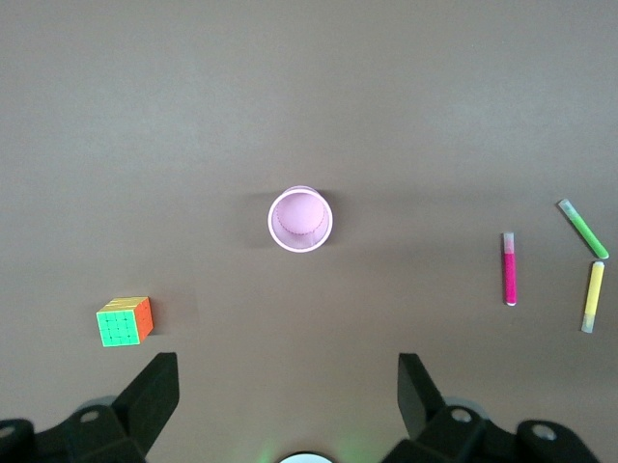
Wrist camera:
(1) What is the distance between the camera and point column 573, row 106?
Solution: Roughly 23.4 inches
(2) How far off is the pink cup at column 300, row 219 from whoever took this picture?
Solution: Roughly 24.0 inches
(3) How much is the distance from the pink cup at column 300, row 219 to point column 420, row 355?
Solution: Roughly 13.1 inches
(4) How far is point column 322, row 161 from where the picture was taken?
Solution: Roughly 23.7 inches
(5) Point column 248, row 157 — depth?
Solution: Roughly 23.5 inches
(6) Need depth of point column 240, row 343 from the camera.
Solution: Roughly 26.1 inches
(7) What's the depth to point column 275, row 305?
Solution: Roughly 25.6 inches
